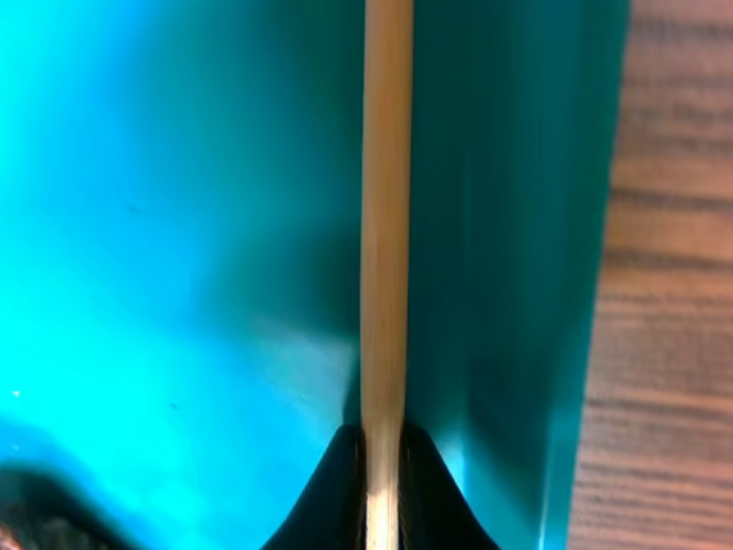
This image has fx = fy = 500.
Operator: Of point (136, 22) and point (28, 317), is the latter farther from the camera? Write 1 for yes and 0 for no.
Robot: 1
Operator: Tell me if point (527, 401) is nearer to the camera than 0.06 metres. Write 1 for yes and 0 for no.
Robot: 0
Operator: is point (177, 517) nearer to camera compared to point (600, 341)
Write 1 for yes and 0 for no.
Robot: 0
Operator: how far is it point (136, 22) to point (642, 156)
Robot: 0.075 metres
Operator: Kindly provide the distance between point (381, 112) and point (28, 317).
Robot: 0.079 metres
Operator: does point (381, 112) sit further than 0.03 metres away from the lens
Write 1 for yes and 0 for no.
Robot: 1
